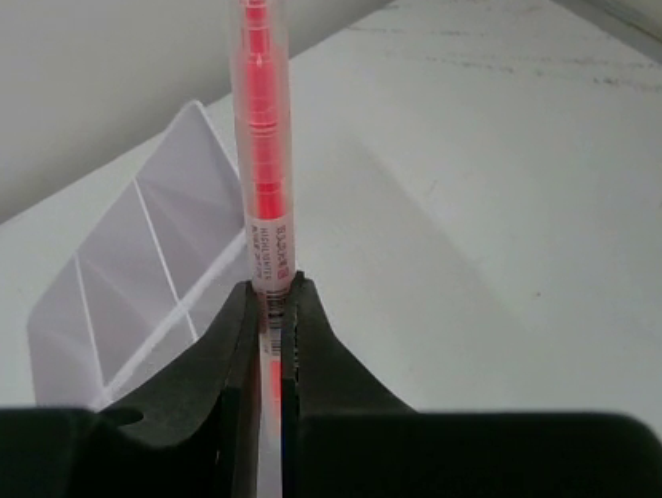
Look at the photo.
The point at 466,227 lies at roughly 37 centimeters from the camera.
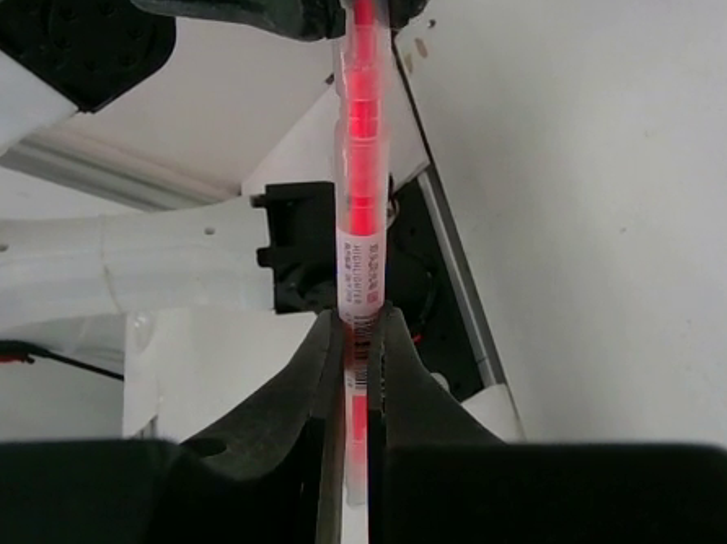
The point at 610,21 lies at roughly 43 centimeters from the camera.
